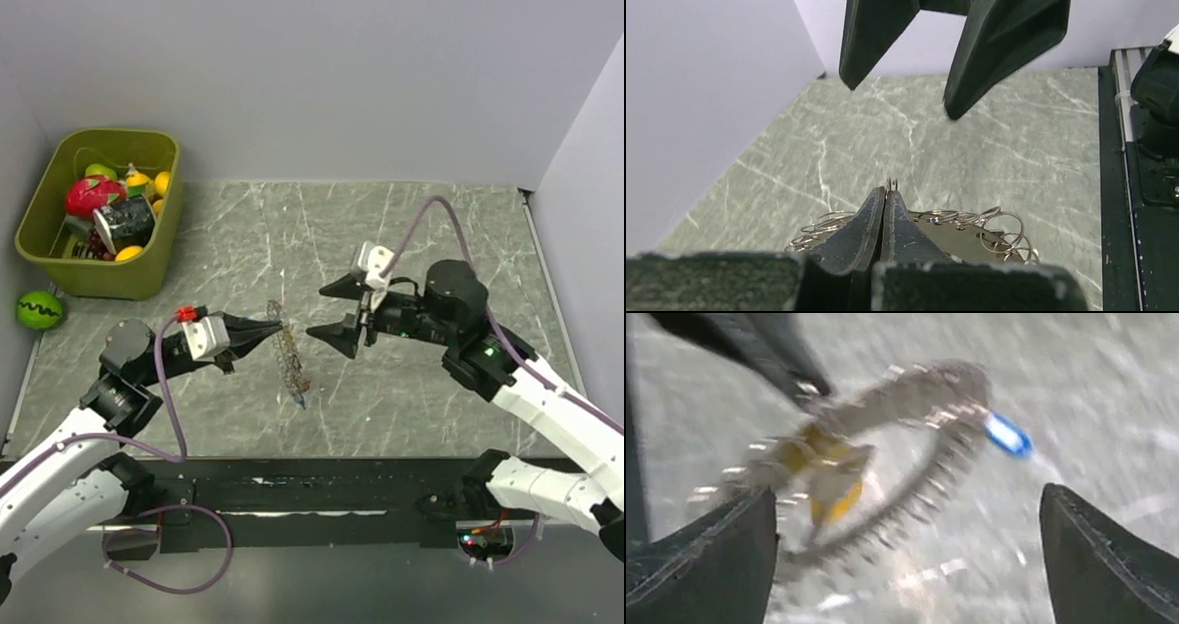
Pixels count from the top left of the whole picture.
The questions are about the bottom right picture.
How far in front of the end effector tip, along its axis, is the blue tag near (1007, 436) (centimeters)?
Looks like 23.6 centimeters.
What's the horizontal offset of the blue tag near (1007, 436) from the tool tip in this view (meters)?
Best guess: 0.068 meters to the right.
